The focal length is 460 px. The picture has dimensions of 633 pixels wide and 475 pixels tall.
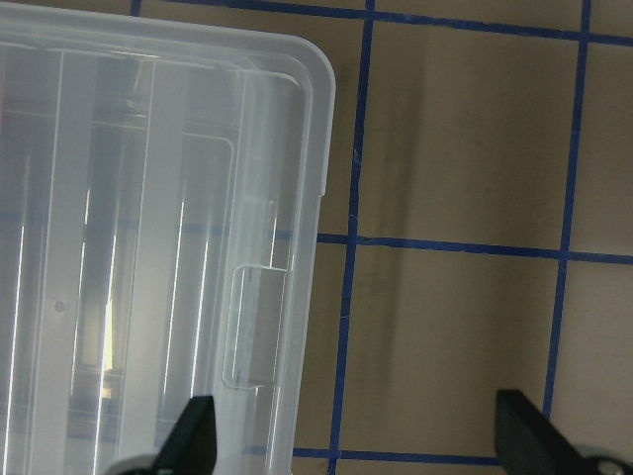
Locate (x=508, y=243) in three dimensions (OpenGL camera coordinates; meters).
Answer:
(0.208, -0.007, -0.503)

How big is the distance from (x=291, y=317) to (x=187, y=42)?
206 mm

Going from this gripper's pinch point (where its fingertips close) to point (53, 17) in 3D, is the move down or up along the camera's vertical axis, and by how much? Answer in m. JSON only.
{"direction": "up", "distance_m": 0.201}

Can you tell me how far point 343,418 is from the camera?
0.506 metres

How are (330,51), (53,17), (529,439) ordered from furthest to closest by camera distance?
(330,51) → (53,17) → (529,439)

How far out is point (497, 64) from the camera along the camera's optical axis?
488 millimetres

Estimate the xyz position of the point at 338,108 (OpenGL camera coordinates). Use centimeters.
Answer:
(2.1, 13.5, -48.2)

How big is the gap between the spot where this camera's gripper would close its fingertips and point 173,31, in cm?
26.1

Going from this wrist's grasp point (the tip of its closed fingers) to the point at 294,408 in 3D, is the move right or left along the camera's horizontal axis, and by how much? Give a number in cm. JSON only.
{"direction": "left", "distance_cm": 2.9}

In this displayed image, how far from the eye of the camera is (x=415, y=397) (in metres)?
0.508

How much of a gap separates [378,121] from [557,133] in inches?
7.71

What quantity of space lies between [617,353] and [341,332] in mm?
315

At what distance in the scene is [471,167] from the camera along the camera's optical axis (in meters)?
0.495

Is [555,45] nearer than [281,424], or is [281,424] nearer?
[281,424]

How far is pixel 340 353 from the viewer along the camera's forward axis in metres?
0.501

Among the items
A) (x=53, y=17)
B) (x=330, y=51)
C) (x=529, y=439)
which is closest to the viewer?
(x=529, y=439)

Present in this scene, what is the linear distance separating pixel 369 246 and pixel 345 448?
225mm

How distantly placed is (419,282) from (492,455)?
0.216 metres

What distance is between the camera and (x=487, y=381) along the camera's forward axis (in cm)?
51.2

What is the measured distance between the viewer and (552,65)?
1.613 ft

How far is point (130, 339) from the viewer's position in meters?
0.441

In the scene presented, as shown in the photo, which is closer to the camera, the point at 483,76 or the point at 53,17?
the point at 53,17

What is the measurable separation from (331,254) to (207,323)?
146mm

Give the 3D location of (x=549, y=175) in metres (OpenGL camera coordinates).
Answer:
(0.251, 0.067, -0.500)

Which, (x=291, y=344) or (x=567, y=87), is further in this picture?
(x=567, y=87)

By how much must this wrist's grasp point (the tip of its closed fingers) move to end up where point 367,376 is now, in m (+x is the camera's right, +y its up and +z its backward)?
(0.042, -0.095, -0.344)

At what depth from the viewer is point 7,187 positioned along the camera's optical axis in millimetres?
426
